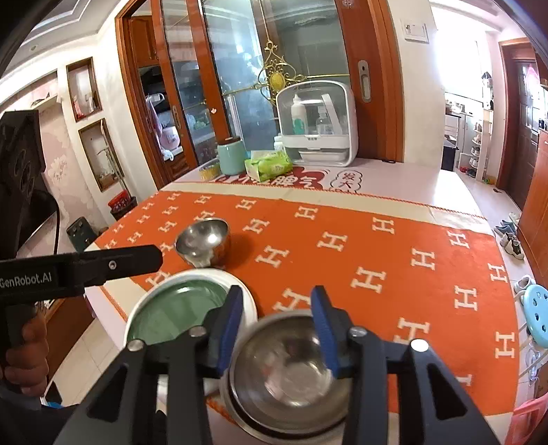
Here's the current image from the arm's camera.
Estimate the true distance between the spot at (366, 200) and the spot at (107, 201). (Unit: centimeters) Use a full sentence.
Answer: The distance of the spot at (366, 200) from the spot at (107, 201) is about 194.7 centimeters.
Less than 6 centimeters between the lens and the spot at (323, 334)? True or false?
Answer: false
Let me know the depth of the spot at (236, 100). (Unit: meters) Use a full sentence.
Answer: Relative to the camera, the spot at (236, 100) sits at a depth of 0.858 meters.
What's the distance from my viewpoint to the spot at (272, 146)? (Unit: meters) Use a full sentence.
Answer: The range from the camera to the spot at (272, 146) is 0.946 meters.
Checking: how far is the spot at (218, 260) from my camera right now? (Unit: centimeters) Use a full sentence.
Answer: The estimated depth of the spot at (218, 260) from the camera is 36.5 centimeters.
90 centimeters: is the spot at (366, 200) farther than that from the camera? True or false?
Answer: false
